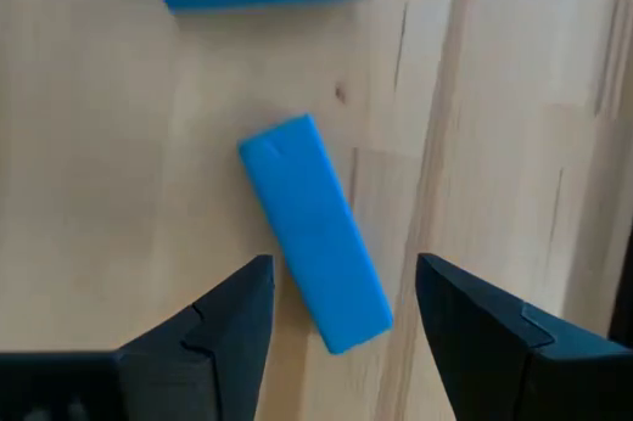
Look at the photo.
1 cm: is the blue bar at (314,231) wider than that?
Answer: Yes
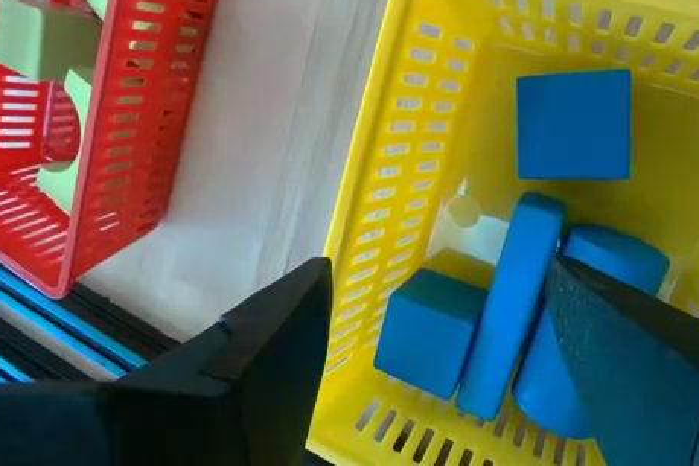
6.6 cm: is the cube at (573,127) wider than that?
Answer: No
